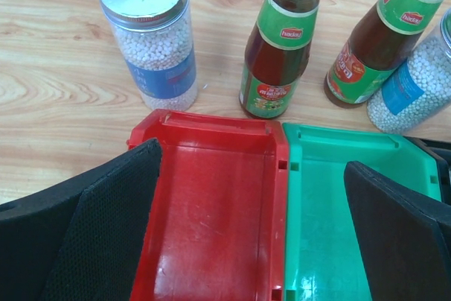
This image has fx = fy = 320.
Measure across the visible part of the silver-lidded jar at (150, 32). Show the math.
Actual size ≈ 5.4 cm
Opposite edges: (117, 41), (190, 23)
Size in the image = sqrt((190 - 117)^2 + (41 - 23)^2) = 75 px
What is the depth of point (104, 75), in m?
0.344
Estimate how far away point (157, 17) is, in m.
0.203
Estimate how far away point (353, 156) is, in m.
0.315
